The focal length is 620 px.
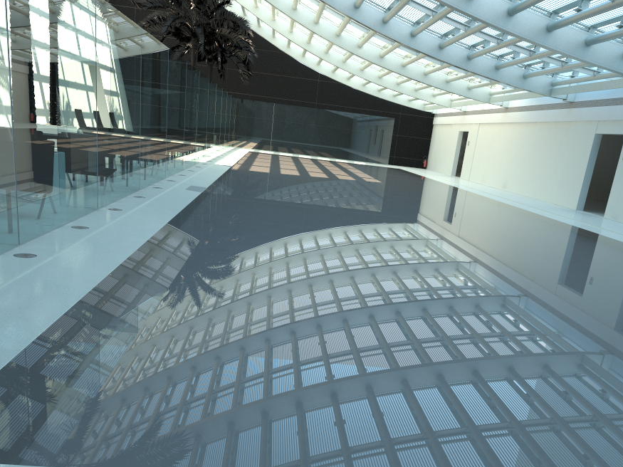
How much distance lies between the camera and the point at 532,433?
3193 mm

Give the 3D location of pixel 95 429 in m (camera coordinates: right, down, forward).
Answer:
(-1.00, 0.89, 2.74)

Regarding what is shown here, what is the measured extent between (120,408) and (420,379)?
1.85 metres

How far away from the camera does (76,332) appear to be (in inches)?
158

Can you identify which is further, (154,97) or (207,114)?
(207,114)

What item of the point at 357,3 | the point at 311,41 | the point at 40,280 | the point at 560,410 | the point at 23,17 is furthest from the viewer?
the point at 311,41

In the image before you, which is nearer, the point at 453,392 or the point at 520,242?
the point at 453,392

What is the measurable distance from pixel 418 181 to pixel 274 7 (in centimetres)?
966

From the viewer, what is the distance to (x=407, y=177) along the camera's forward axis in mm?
28354

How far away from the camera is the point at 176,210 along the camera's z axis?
33.0 feet

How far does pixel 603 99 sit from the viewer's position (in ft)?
63.5

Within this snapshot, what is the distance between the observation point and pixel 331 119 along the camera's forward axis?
38.2 metres

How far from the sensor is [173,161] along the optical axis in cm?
1558

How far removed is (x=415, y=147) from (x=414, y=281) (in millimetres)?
34158

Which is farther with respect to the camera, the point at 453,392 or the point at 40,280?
the point at 40,280

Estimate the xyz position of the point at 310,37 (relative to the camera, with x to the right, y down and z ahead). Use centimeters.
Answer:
(-5, -861, 3040)

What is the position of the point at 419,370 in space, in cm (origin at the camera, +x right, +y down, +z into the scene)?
(71, 89, 399)

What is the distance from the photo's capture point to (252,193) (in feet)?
46.0

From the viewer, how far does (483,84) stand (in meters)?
25.1

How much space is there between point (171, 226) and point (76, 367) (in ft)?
16.9

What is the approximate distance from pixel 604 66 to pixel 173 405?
1480 centimetres

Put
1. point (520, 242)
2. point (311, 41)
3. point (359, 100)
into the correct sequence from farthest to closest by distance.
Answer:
1. point (359, 100)
2. point (311, 41)
3. point (520, 242)

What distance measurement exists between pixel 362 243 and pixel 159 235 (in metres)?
2.81
